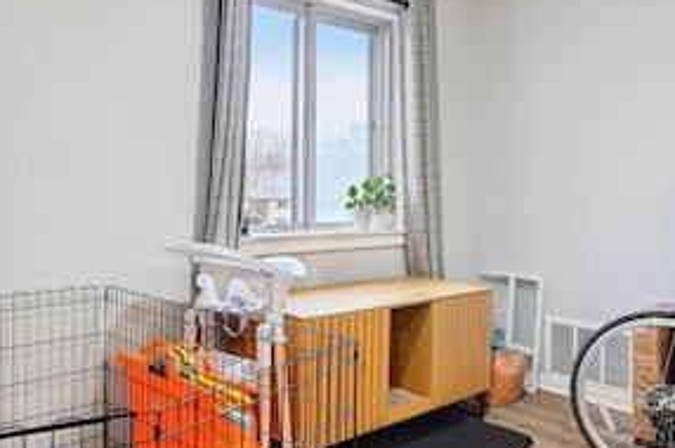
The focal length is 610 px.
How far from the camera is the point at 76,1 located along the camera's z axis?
91.0 inches

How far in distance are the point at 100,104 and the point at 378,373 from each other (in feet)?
5.30

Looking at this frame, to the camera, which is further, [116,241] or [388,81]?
[388,81]

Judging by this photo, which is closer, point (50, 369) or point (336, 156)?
point (50, 369)

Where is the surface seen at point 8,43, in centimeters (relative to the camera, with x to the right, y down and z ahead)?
(-120, -66, 215)

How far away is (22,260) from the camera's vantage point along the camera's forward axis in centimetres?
224

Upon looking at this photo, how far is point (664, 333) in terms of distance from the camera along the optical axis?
2.76m

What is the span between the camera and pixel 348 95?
142 inches

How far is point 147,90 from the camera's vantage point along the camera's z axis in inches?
99.4

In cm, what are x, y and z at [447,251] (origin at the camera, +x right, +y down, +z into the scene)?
(68, 16, 389)

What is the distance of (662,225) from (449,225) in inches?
46.6

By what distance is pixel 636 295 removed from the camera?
132 inches

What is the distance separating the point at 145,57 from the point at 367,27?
5.18 ft

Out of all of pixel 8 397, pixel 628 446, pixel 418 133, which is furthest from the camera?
pixel 418 133

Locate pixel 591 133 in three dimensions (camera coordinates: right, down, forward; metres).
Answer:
(1.42, -0.52, 3.48)

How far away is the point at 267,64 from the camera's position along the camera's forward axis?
10.5ft

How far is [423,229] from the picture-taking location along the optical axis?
3.53 meters

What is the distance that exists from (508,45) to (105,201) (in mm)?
2659

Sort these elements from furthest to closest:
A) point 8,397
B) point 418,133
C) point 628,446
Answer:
point 418,133, point 628,446, point 8,397

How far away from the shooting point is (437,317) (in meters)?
2.99

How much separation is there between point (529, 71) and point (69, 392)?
3.04 m

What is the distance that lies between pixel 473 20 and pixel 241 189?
2.21 m

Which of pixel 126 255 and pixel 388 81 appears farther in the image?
pixel 388 81
